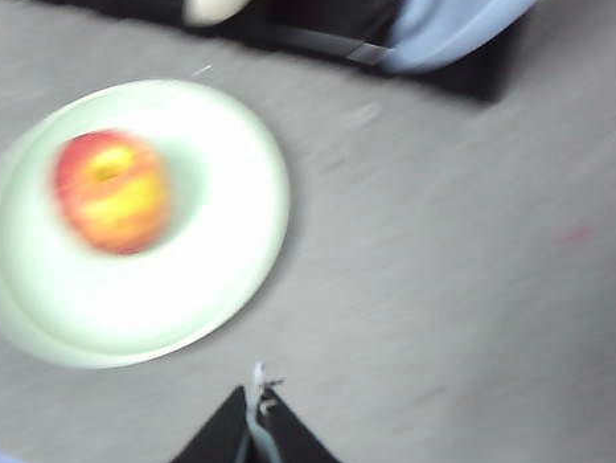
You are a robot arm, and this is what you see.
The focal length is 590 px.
To get the apple out of the picture by the longest sideways route, do I slide it right or left?
right
To set a sponge in the same half of the image as the apple, should the robot put it in the left or right half?
left
Would the green plate @ <81, 306> appear on the left or right if this photo were shown mirrored?
right
In photo terms, if a rope tied to the green plate @ <81, 306> is pulled leftwards, does the green plate @ <81, 306> move away from the centre or toward the centre?
away from the centre
